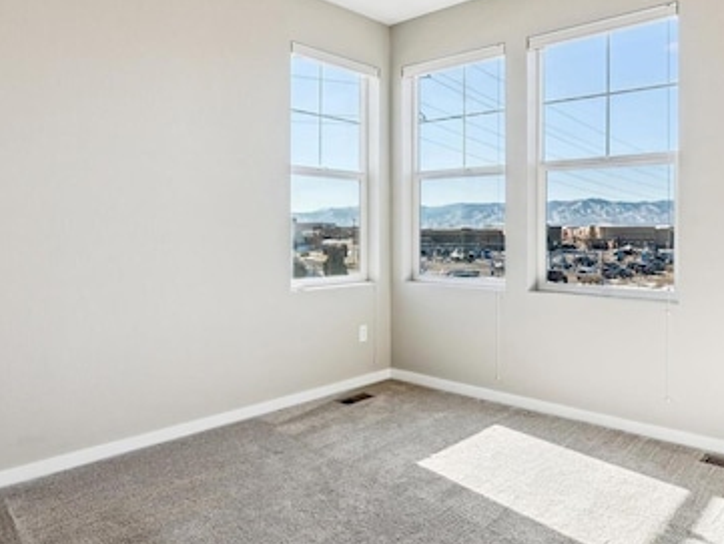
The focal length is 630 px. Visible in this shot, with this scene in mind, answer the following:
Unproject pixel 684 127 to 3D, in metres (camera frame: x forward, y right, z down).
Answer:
(3.23, 1.68, -0.75)

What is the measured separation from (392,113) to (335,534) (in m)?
3.09

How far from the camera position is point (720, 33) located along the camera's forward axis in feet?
10.0

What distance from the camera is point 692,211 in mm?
3235

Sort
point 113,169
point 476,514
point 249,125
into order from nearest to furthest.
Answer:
point 476,514, point 113,169, point 249,125

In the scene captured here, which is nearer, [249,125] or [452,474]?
[452,474]

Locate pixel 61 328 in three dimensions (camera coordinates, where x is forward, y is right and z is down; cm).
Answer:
(300, -141, 26)

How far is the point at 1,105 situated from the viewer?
2.73m

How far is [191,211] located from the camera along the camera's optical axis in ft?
11.4

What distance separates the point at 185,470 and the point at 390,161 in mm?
2596

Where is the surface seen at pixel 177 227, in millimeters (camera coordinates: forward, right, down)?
(3408, -997, -245)

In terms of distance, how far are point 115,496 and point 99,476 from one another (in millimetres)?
261

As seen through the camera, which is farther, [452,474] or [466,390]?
[466,390]

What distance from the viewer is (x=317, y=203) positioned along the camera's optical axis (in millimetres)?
4253

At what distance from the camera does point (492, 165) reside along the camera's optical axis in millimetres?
4159

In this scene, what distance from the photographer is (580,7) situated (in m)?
3.56

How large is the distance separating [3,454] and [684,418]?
10.8 feet

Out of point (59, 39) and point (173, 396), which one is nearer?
point (59, 39)

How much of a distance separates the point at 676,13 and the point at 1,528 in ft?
12.7

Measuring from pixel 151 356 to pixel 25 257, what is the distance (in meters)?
0.82

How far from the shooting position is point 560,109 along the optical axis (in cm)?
381

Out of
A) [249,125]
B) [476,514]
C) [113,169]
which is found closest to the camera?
[476,514]

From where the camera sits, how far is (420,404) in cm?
409
